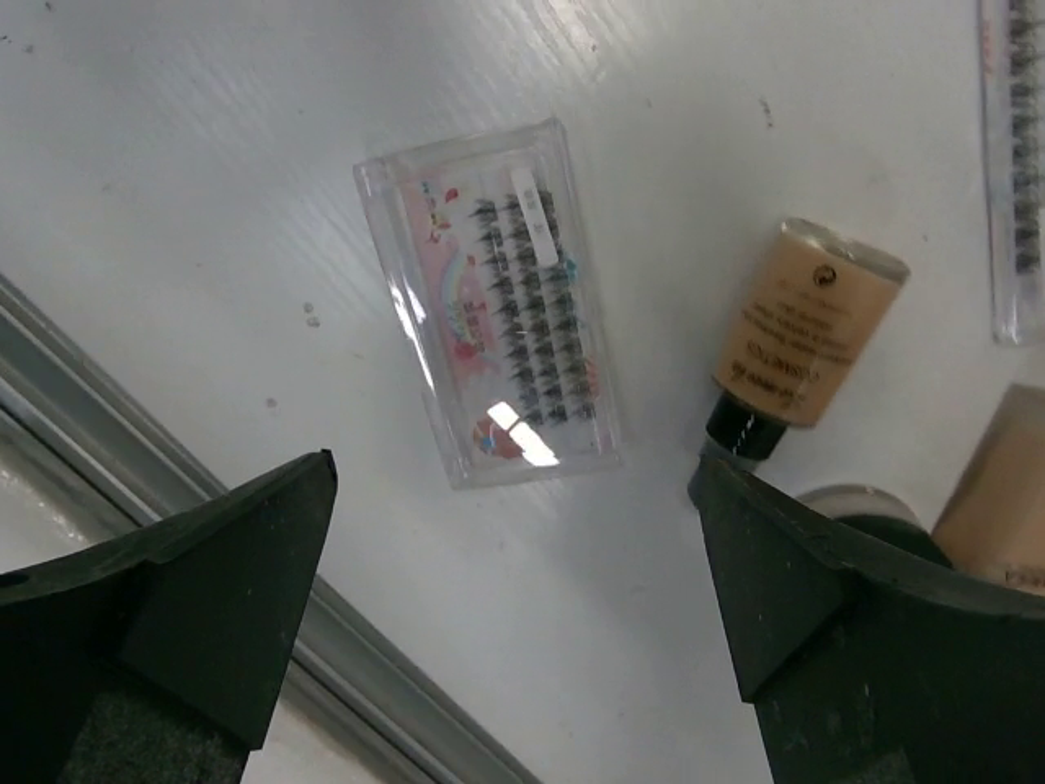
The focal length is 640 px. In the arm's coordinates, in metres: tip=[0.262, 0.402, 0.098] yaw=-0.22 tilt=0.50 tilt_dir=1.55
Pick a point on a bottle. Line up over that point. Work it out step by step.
Bottle: at (822, 294)
Where the gripper would land: (545, 361)
Offset right in the image ≈ 0.078 m
Offset up in the image ≈ 0.033 m
Image right, in the arm's axes = (cos(yaw), sin(yaw)) = (cos(-0.22), sin(-0.22)) = (0.976, -0.218)
Image up, in the arm's axes = (-sin(yaw), cos(yaw)) = (0.218, 0.976)
Move = offset right · image right + offset up · image up = 0.078 · (0.976, -0.218) + 0.033 · (0.218, 0.976) = (0.083, 0.015) m
New position = tip + move = (0.262, 0.402) + (0.083, 0.015) = (0.345, 0.417) m
Length of the move = √(0.083² + 0.015²) = 0.084 m
Lined up already (within 0.02 m)? 0.084 ≥ 0.02, so no
